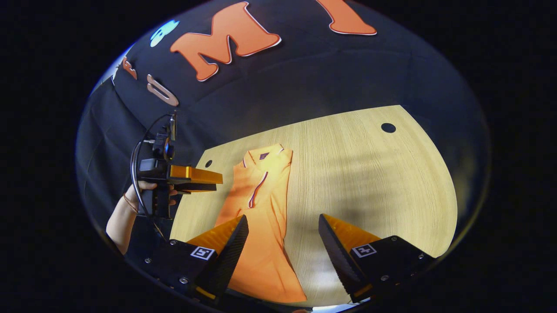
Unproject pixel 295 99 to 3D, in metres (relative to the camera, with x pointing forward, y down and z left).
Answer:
(0.467, -0.250, -0.060)

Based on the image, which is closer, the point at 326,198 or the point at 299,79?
the point at 326,198

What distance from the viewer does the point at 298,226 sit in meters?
0.28

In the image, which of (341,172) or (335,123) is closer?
(341,172)

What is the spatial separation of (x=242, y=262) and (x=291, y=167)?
0.34m

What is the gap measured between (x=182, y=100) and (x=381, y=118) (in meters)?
0.85

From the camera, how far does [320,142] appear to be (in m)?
0.44

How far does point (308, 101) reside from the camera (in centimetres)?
46.4

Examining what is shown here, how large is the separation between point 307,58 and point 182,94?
0.55 m

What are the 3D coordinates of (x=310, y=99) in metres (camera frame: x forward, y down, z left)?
(0.457, -0.248, -0.115)

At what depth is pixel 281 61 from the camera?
12.98 inches

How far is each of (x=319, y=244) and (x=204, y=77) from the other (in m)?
0.68

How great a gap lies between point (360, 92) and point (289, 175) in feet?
1.36

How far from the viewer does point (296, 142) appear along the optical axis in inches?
19.23

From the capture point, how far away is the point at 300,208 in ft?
1.03

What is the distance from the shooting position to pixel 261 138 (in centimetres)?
60.6

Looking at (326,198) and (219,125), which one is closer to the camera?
(326,198)

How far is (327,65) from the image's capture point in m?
0.32

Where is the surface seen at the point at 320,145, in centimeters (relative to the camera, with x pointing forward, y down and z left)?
(42.7, -5.1, -13.0)

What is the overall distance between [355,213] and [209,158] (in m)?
0.74

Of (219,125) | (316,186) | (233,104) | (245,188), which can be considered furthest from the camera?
(219,125)

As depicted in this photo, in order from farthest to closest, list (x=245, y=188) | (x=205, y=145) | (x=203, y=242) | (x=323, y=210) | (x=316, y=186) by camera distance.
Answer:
(x=205, y=145), (x=245, y=188), (x=316, y=186), (x=323, y=210), (x=203, y=242)

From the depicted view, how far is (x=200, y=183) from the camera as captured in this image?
33.1 centimetres
